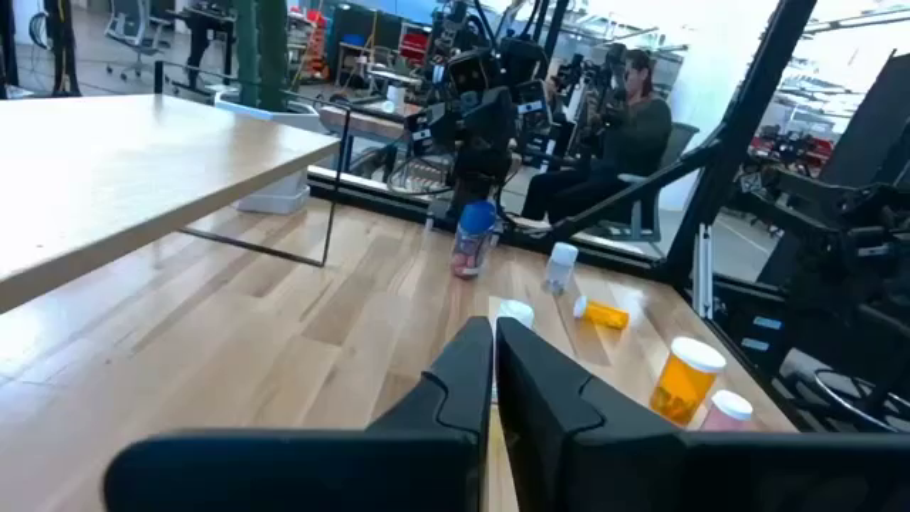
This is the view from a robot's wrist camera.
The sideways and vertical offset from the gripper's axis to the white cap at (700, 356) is 20.2 centimeters to the right and 16.1 centimeters down.
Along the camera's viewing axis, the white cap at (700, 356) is 40.1 centimeters out.
